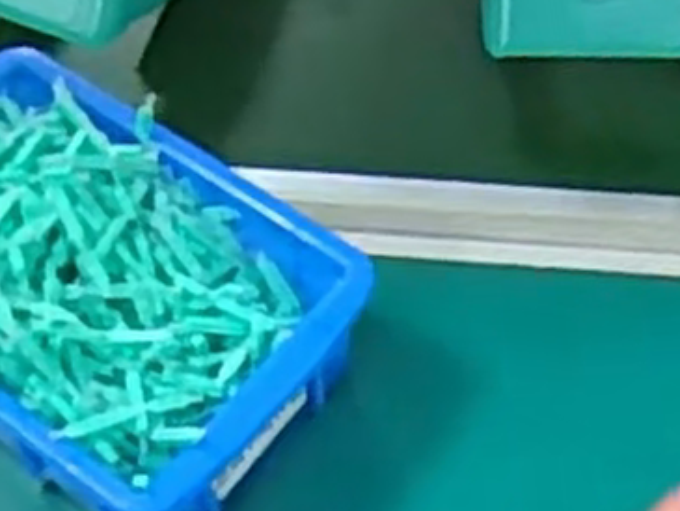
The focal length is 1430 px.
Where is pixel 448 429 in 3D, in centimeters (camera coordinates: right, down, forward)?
(3.1, 5.0, 41.4)

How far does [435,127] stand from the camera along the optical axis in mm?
489

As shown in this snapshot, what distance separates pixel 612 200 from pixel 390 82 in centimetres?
9.2

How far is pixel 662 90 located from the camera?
1.619 ft

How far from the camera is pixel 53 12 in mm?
485

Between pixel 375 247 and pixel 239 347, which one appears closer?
pixel 239 347

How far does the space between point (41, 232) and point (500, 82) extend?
0.612 ft

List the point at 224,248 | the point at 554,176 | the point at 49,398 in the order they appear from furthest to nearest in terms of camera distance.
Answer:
the point at 554,176, the point at 224,248, the point at 49,398

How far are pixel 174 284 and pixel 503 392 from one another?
0.102 meters

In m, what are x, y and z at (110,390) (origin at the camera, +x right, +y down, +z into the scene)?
(-0.059, 0.035, 0.372)

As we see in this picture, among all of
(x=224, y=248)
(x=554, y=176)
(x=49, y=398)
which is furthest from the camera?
(x=554, y=176)

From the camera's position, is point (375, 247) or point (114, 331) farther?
point (375, 247)

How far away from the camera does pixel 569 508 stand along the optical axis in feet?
1.323

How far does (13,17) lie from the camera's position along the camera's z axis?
0.481 meters

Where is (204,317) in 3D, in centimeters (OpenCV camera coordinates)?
(-3.7, 1.7, 38.7)

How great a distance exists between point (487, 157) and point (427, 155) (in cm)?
2.0

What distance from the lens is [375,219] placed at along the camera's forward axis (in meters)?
0.446

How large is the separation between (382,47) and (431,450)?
0.538 ft

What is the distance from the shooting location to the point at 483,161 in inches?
18.88

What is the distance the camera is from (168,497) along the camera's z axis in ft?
1.164

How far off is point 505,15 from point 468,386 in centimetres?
13.5

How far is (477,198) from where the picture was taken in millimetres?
458

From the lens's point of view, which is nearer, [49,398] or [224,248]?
[49,398]
